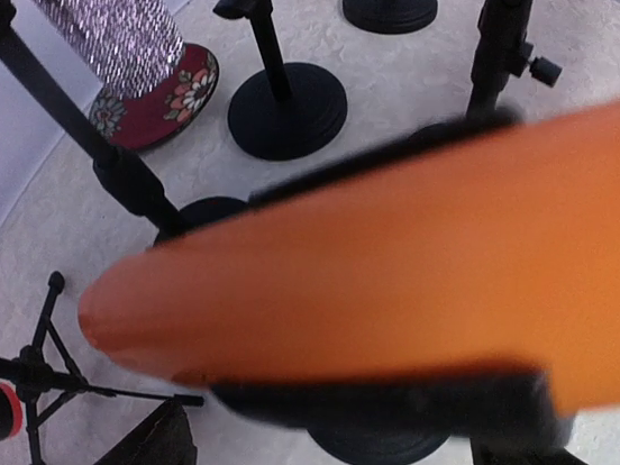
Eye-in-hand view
Query: Depth estimate for the spot at pixel (140, 181), please.
Result: 190 mm
Query: Quick sanity check: the spot at pixel (540, 70) more than 300 mm out from the camera? (Y/N)
Result: N
Query: From the camera, how far is the spot at pixel (156, 189)?
Result: 204 mm
Query: Tell me the distance from the viewpoint to the spot at pixel (297, 70).
Result: 362 mm
Query: What's the camera-distance offset of the spot at pixel (601, 44) beyond the spot at pixel (124, 333)?
Result: 269 mm
